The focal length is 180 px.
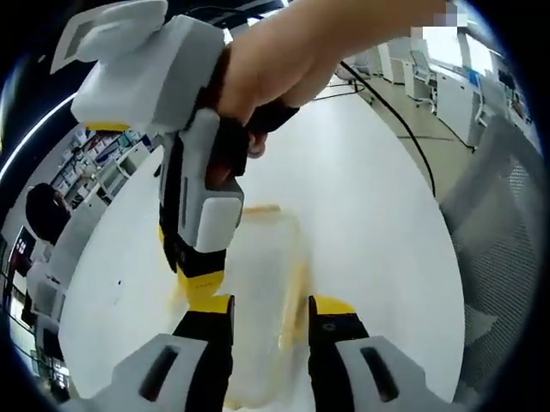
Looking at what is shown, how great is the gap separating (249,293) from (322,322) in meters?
0.147

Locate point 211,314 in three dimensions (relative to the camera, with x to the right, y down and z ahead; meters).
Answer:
(-0.032, 0.053, 0.081)

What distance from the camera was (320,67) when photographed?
71mm

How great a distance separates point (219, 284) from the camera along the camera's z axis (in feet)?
0.374

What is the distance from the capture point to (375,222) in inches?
8.12

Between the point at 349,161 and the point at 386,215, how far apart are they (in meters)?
0.131

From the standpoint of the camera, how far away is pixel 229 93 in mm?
67

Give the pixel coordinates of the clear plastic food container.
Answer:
[262, 292]

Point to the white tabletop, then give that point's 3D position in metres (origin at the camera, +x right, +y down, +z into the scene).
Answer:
(361, 215), at (0.118, 0.003, 0.221)

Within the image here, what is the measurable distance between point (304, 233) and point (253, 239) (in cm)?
7.1

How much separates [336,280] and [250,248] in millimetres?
120

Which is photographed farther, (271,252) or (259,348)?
(271,252)

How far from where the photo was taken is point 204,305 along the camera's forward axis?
0.294 ft

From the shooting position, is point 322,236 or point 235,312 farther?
point 322,236

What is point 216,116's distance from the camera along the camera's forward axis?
0.069 metres

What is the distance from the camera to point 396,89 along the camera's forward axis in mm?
2740

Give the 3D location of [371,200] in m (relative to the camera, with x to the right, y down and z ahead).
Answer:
(0.140, -0.017, 0.229)

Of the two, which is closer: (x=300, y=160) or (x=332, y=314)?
(x=332, y=314)

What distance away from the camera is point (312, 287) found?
0.599 ft
